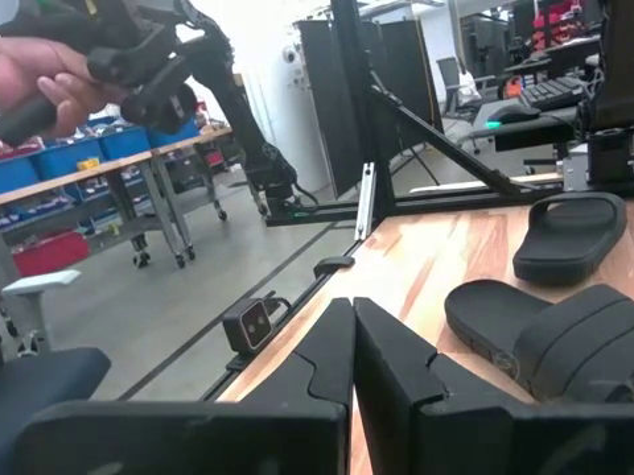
The wide strap at [597, 338], left or right of the fingertips, and how much? Measure in m. Digits only. Use signs: + is left.
-0.182

how much further forward from the jaw tips to the wide strap at [597, 338]
Measure in m. Digits only.
0.148

In the gripper's own frame, what's the up/down move from the current aim to the wide strap at [597, 338]? Measure in m. Digits only. Use signs: + is down.
0.107

